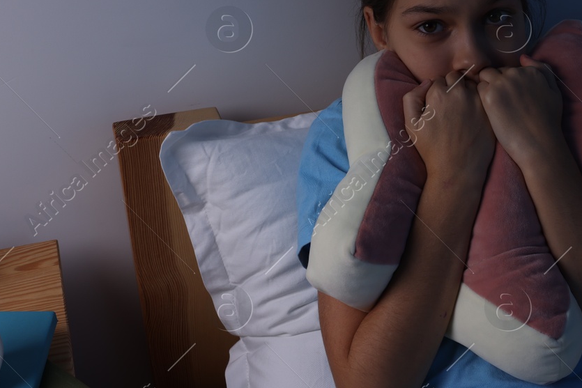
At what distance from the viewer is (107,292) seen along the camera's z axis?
121 centimetres

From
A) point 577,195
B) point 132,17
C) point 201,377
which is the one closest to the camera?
point 577,195

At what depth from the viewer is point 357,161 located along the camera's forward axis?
81 cm

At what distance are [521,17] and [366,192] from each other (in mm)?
298

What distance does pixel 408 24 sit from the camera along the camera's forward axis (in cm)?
86

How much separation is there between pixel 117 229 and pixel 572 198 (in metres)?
0.69

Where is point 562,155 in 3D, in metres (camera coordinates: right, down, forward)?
(0.29, -0.04, 0.78)

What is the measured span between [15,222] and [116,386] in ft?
1.13

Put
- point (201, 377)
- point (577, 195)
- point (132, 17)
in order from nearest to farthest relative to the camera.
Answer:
point (577, 195) < point (132, 17) < point (201, 377)

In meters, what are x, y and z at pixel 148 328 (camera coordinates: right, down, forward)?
(-0.21, 0.20, 1.16)

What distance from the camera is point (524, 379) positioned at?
30.6 inches

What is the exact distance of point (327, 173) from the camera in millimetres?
890

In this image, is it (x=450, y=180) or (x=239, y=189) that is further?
(x=239, y=189)

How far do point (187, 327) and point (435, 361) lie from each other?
461mm

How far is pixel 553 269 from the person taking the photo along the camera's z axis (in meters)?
0.75

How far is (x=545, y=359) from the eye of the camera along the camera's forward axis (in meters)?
0.73

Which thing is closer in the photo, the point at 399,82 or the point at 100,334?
the point at 399,82

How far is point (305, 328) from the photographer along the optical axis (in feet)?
3.28

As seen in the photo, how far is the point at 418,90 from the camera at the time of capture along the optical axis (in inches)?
32.9

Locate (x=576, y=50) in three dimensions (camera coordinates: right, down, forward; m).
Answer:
(0.33, -0.17, 0.83)

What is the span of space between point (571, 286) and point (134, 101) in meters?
0.64

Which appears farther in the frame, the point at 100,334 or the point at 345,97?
the point at 100,334

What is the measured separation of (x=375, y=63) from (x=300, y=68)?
0.83 feet
